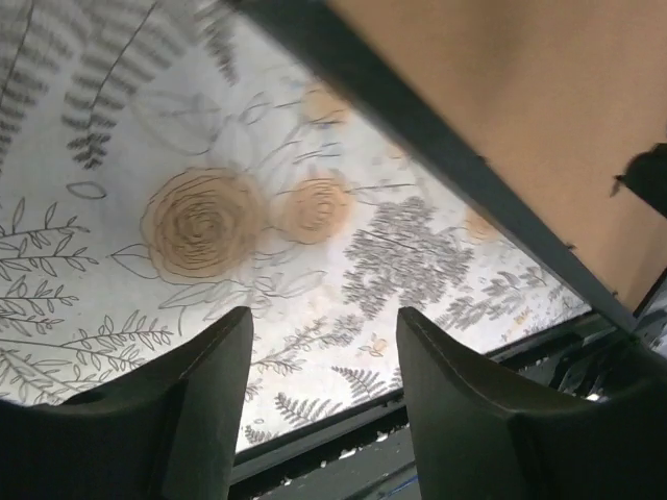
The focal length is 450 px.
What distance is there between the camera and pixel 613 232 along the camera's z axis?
298 mm

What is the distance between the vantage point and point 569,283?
302 mm

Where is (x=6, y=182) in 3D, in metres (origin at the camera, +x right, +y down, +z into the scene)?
(-0.080, -0.016, 0.108)

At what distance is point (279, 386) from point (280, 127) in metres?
0.113

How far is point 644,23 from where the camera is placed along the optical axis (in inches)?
8.34

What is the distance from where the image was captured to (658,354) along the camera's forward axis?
15.98 inches

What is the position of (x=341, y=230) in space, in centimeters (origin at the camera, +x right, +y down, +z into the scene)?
(0.3, -0.8, 17.5)

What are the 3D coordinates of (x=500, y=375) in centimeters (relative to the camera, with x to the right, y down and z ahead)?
(3.3, 2.4, 8.7)

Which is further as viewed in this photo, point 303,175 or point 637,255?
point 637,255

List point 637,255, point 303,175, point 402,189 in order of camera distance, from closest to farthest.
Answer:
point 303,175 → point 402,189 → point 637,255

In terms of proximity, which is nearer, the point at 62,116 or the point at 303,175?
the point at 62,116

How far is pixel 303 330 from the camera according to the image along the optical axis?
0.189m

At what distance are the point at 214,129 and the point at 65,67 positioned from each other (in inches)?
1.54

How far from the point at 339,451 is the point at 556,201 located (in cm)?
18.2

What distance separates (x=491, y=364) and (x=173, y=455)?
64mm

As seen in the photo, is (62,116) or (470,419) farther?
(62,116)

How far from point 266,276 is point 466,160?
95mm

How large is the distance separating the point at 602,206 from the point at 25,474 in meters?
0.305

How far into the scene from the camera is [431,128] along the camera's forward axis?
0.556 ft

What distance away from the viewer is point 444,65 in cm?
15.6

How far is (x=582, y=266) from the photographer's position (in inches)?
11.71

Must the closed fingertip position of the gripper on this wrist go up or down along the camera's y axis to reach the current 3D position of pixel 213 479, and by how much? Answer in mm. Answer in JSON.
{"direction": "down", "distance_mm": 27}

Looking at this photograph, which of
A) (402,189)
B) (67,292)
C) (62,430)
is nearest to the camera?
(62,430)

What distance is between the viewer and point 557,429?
0.148ft

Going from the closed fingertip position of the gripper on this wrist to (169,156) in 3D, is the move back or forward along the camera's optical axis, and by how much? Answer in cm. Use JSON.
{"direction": "back", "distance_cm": 2.2}

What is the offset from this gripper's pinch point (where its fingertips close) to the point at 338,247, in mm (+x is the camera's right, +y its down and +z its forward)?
(4, -21, 29)

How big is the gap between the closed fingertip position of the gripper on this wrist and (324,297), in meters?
0.038
